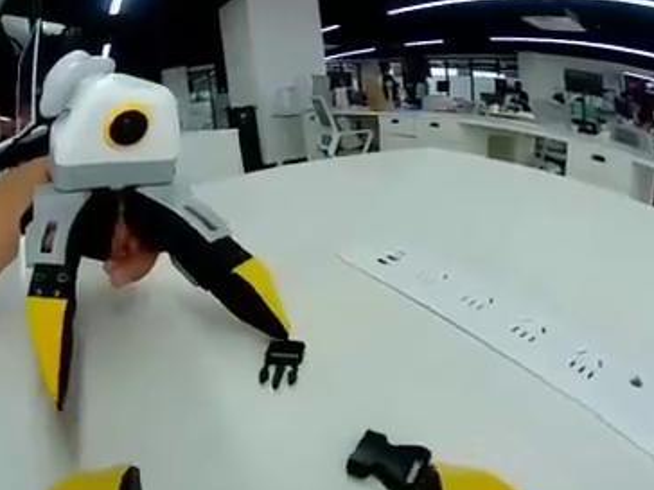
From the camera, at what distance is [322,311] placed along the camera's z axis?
23.2cm

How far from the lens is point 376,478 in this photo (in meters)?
0.12

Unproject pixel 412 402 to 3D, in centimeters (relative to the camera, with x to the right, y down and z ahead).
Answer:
(4.0, 6.9, 15.5)

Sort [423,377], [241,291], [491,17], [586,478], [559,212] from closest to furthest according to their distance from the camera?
[586,478], [423,377], [241,291], [559,212], [491,17]

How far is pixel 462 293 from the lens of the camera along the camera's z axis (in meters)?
0.24

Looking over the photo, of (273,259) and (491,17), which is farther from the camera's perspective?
(491,17)

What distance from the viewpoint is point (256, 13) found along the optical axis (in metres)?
3.98

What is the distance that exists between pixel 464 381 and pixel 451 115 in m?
2.76

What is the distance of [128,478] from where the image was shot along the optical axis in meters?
0.08

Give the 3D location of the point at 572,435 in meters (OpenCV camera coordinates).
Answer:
(0.111, 0.076, 0.125)

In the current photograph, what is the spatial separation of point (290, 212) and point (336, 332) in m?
0.24

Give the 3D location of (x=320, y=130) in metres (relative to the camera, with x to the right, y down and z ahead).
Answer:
(-0.040, -1.077, 3.423)

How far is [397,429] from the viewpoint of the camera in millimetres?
141

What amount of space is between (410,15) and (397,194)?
5.67 meters

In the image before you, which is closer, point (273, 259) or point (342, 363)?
point (342, 363)

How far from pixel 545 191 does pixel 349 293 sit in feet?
1.44

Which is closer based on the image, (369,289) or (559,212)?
(369,289)

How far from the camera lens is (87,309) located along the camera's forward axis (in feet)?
0.83

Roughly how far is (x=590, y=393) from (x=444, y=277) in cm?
13.7

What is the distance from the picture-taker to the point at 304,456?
0.13m

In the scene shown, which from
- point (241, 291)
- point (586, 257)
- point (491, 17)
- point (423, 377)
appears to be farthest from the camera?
point (491, 17)

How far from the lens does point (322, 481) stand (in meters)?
0.12

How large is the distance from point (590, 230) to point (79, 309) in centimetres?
51.6
